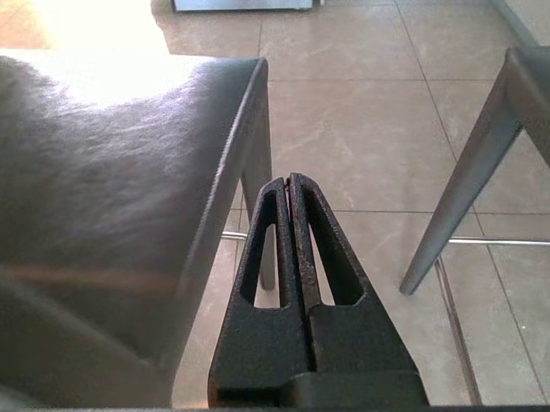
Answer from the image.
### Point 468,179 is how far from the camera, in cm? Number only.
58.1

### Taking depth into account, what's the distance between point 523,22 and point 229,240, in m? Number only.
1.576

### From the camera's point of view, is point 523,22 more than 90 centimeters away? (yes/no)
Yes

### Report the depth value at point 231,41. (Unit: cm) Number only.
175.6

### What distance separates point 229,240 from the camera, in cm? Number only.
104.8

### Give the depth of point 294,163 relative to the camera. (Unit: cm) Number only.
123.6

